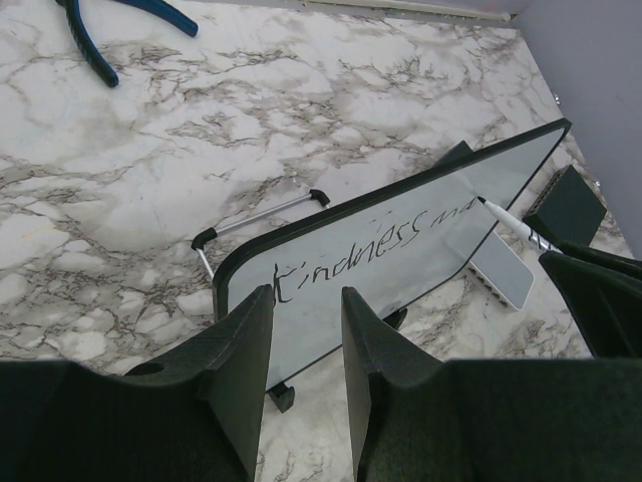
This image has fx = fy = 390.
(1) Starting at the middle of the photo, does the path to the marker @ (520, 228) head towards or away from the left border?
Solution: away from
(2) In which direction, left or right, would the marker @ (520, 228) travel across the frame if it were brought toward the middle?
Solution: left
